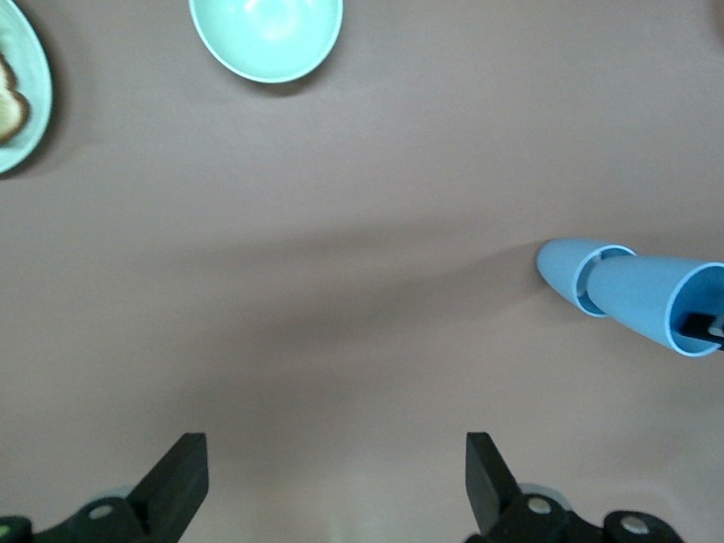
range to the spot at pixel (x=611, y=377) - 61.6 cm.
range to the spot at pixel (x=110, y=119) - 44.6 cm.
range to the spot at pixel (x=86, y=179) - 45.8 cm.
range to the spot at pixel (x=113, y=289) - 49.2 cm.
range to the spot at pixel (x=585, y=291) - 48.0 cm.
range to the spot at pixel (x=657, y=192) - 54.9 cm.
